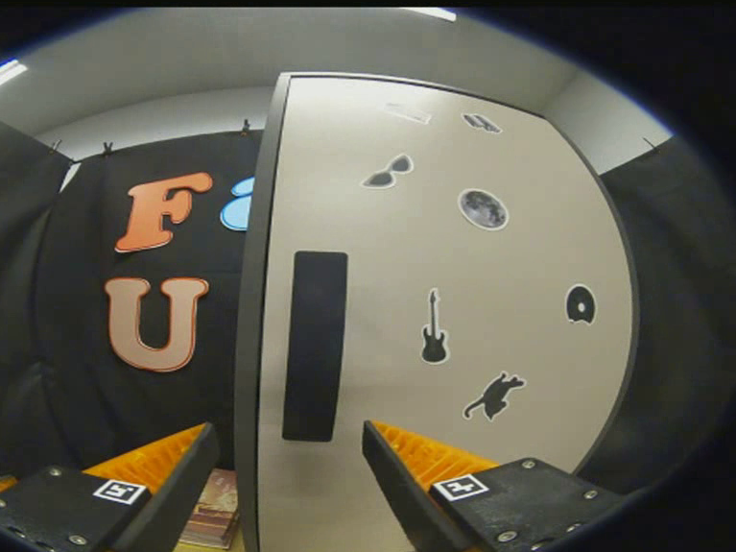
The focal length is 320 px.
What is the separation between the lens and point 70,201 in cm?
42.5

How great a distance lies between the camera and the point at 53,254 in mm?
386

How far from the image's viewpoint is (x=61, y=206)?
41.1cm

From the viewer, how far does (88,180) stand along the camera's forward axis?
45.6cm

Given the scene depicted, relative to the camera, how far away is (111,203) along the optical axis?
479 mm

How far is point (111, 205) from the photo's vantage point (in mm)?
478

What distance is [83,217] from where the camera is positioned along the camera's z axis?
441 millimetres
